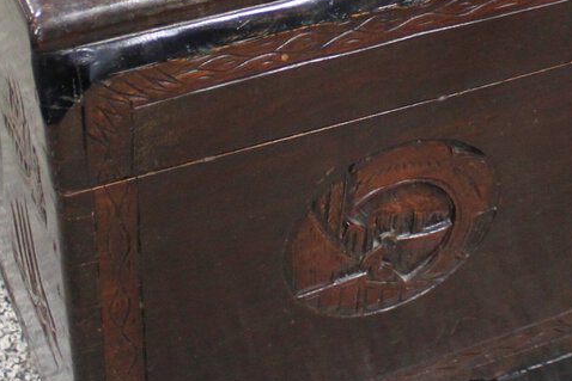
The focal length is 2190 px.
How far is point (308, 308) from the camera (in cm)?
156.8
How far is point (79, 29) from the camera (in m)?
1.370
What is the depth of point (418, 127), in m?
1.514
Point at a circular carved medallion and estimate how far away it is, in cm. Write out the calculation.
Position in the image: (391, 228)
Opposite edges: (293, 292), (486, 163)
Size in pixels = √((486 − 293)² + (292 − 163)²) = 232 px
Physical size ≈ 16.6 cm
Distance = focal length × physical size / size in pixels = 2190 × 16.6 / 232 = 156.7 cm
